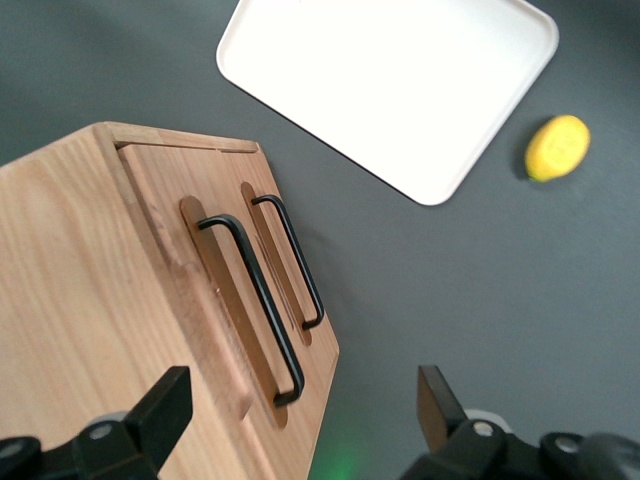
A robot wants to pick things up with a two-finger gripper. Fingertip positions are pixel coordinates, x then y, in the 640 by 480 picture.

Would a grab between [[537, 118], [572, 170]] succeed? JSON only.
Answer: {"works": true}

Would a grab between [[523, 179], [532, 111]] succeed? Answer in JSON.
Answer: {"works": false, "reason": "slips"}

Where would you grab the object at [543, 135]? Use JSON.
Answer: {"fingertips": [[543, 112], [553, 182]]}

